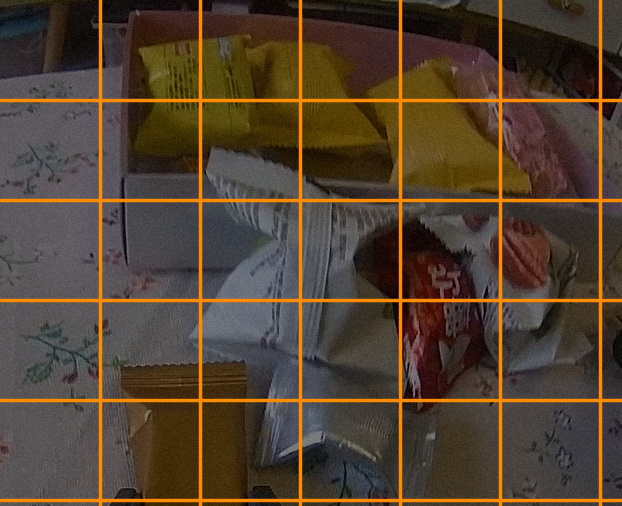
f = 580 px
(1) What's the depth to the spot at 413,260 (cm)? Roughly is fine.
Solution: Approximately 21 cm
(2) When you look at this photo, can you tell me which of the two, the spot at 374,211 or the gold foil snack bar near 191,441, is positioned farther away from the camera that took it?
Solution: The spot at 374,211
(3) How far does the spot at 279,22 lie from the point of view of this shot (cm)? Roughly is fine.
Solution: Approximately 36 cm
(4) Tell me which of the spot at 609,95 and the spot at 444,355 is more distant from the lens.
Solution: The spot at 609,95
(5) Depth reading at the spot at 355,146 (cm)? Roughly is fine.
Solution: Approximately 29 cm
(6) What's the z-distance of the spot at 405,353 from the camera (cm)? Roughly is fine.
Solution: Approximately 20 cm
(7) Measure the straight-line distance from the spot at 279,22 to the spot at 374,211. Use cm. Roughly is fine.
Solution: Approximately 22 cm
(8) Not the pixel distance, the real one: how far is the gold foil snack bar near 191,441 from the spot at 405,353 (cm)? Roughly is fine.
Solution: Approximately 9 cm
